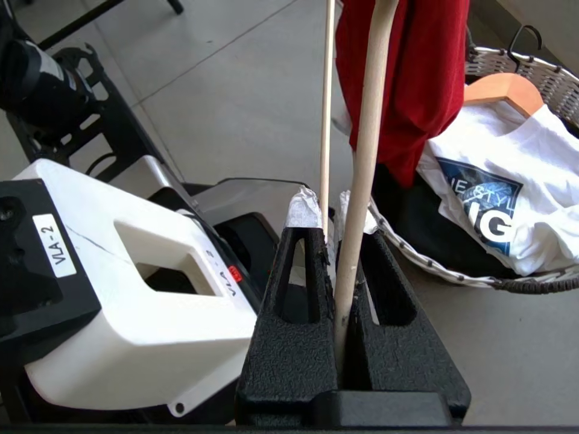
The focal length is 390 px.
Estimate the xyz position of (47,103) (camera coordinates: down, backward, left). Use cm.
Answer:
(-13.9, -48.2, 29.6)

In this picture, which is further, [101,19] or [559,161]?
[101,19]

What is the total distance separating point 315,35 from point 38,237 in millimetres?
995

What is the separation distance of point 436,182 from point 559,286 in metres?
0.202

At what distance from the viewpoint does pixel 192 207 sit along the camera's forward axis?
0.495 m

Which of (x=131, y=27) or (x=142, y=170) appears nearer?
(x=142, y=170)

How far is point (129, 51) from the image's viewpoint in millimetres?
1170

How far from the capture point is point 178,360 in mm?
271

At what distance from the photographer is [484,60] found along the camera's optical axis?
23.86 inches

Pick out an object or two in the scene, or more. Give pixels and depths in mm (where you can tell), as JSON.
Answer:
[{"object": "basket", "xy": [558, 84], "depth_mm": 569}, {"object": "wooden hanger", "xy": [500, 90]}]

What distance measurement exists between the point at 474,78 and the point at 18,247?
661 mm

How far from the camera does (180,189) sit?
0.492 metres

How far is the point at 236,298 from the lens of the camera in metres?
0.414

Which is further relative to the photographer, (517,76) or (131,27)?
(131,27)

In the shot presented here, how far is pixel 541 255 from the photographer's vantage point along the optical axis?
0.490 metres

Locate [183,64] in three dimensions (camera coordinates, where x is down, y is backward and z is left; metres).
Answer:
(-0.432, -1.115, 0.299)

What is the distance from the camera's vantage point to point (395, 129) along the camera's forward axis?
0.484m

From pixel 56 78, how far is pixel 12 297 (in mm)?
379
